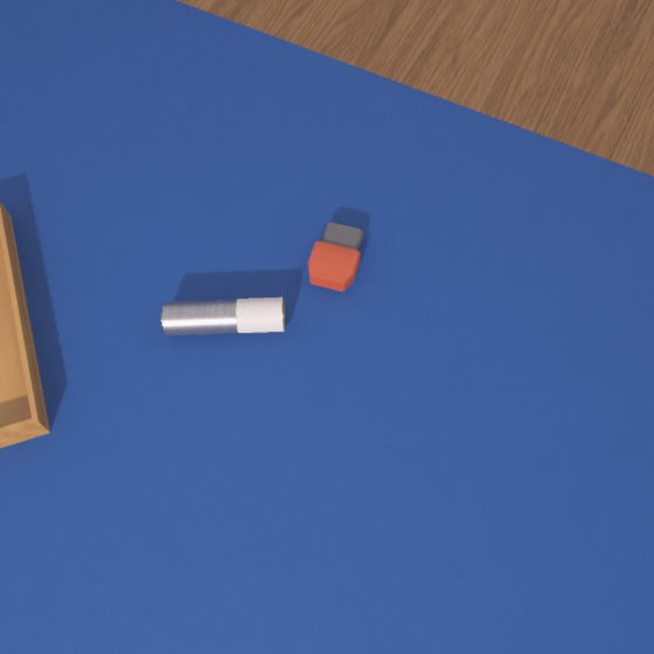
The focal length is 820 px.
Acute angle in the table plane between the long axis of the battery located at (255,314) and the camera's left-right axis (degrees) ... 2
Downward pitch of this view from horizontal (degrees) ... 64
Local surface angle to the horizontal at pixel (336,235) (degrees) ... 0
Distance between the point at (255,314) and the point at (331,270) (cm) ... 4
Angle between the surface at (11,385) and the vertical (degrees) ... 90
